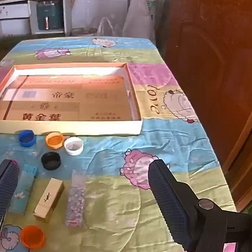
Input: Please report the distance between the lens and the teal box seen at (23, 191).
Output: ~24.9 cm.
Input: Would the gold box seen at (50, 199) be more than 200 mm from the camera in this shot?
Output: Yes.
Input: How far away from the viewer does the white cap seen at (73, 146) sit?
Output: ~33.1 cm.
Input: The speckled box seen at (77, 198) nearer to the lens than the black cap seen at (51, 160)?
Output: Yes.
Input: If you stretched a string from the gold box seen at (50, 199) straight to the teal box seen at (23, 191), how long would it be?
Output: ~4.5 cm.
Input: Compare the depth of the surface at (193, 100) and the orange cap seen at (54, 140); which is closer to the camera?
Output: The orange cap seen at (54, 140).
